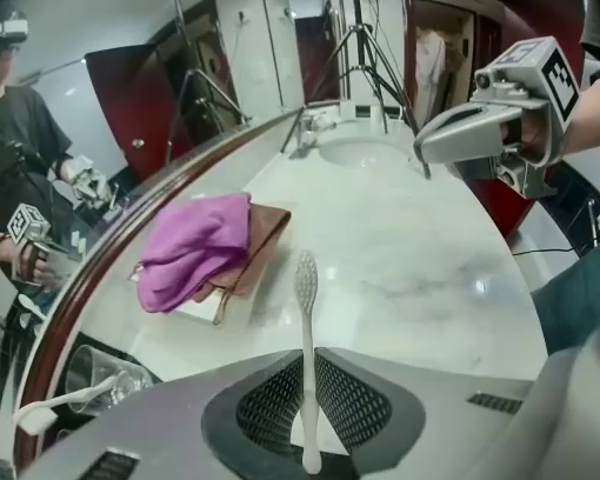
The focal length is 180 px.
Input: Is the spot at pixel (281, 340) out past 5 in from the camera? Reply YES or NO.
Output: YES.
Input: How far is the spot at pixel (373, 287) from the spot at pixel (237, 202) (inches)? Roughly is fine.
Output: 8
Input: Which is closest to the camera between the spot at pixel (190, 292) and the spot at pixel (274, 272)?
Output: spot at pixel (190, 292)
Input: From the camera's point of view, is the spot at pixel (385, 201) or the spot at pixel (237, 202) farther away?
Output: spot at pixel (385, 201)
Input: Tell me if the spot at pixel (462, 344) is beyond 4 in from the camera. Reply YES or NO.
Output: YES.
Input: Estimate the distance between the camera and the spot at pixel (373, 287). I need it in inches. Roughly is fine.
Output: 8
